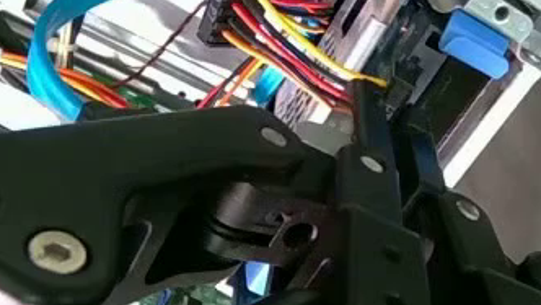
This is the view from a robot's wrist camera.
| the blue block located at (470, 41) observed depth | 15 cm |
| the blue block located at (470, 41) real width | 1 cm |
